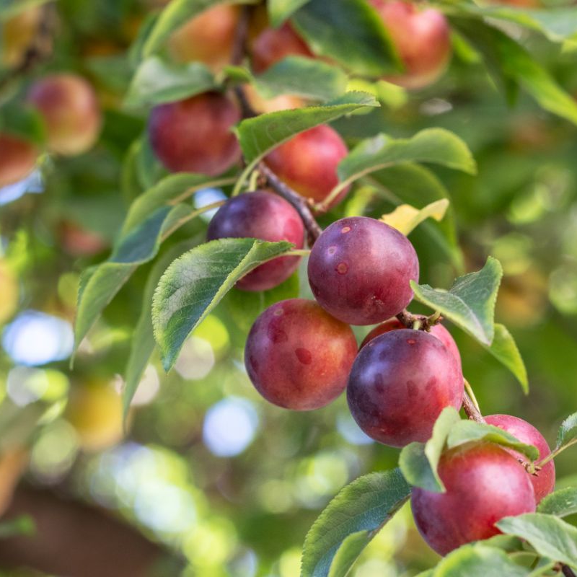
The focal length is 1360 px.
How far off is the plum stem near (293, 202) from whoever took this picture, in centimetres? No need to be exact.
Depth: 44 centimetres.

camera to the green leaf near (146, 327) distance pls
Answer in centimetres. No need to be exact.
The depth is 44 centimetres.

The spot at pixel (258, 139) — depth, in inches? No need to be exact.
17 inches, roughly.

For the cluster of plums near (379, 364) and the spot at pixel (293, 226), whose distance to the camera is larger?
It would be the spot at pixel (293, 226).

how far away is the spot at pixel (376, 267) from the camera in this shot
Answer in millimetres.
About 372 millimetres from the camera.

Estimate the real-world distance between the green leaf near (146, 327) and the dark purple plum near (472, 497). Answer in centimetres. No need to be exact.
Looks like 15 centimetres.

